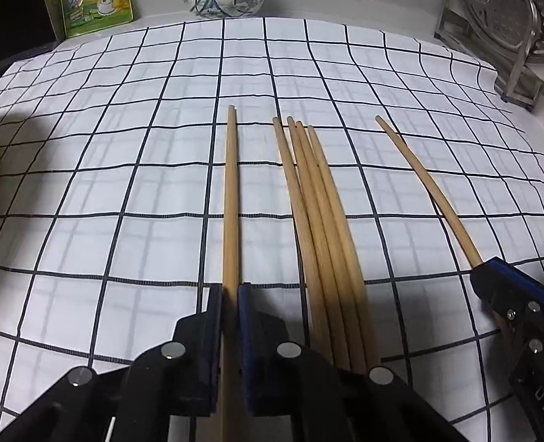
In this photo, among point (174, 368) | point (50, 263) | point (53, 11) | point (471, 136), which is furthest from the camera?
point (53, 11)

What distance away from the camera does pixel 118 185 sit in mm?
160

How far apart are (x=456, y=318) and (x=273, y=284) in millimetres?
98

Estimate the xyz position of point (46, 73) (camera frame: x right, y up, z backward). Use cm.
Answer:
(-26.1, 17.8, -24.8)

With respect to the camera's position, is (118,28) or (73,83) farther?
(118,28)

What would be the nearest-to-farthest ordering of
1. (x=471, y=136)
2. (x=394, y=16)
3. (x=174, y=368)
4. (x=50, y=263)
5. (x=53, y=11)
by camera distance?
1. (x=174, y=368)
2. (x=50, y=263)
3. (x=471, y=136)
4. (x=53, y=11)
5. (x=394, y=16)

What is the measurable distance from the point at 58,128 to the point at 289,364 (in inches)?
9.56

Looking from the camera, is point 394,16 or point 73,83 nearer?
point 73,83

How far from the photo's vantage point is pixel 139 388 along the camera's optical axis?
58mm

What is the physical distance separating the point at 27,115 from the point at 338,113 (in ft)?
0.94

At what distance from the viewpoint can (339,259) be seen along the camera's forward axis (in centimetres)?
14.0

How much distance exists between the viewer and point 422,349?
11.9 cm

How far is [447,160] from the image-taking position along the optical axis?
0.652ft

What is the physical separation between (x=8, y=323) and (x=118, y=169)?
11.5 centimetres

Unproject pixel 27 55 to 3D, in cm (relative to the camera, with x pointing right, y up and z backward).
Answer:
(-39.5, 28.1, -31.5)

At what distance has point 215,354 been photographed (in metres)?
0.08

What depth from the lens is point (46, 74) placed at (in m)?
0.25

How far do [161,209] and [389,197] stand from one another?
131 mm

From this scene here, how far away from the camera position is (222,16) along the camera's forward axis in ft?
0.99

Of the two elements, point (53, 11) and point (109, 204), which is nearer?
point (109, 204)

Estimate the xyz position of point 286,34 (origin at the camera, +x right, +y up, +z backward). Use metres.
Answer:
(0.023, 0.205, -0.286)

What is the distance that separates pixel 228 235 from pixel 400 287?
0.09m

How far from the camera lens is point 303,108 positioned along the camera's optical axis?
0.709ft
